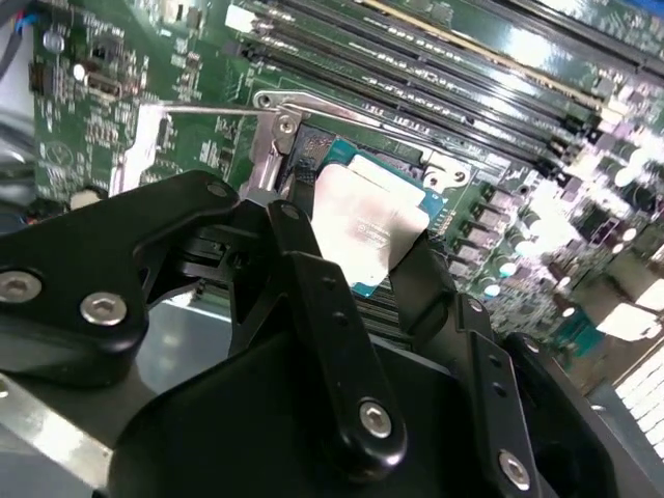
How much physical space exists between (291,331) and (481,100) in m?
0.140

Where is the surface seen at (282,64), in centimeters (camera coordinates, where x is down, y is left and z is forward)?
(-7.4, 1.9, 16.7)

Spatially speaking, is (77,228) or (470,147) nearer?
(77,228)

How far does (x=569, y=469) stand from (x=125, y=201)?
10.8cm

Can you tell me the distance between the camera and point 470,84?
0.550 ft

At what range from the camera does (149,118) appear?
131 mm

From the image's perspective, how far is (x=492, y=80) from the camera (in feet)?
0.546

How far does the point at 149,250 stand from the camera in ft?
0.265

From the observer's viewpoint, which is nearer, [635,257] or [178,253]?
[178,253]

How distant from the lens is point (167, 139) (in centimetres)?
18.7

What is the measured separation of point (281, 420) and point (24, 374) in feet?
0.121

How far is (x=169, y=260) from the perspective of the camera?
0.099 metres

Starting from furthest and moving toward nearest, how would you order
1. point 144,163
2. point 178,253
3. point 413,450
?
point 144,163 > point 178,253 > point 413,450

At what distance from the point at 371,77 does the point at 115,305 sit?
14.0 cm

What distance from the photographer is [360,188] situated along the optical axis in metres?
0.140

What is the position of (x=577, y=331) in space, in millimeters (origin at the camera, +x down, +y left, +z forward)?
(48, -140, 232)

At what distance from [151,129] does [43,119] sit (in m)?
0.090

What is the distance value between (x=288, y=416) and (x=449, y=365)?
48mm

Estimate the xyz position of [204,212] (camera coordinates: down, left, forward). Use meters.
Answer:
(-0.008, 0.029, 0.094)

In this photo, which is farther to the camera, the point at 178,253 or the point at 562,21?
the point at 562,21

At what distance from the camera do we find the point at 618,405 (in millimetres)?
204

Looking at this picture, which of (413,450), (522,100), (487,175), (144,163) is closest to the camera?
(413,450)

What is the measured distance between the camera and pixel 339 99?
173mm
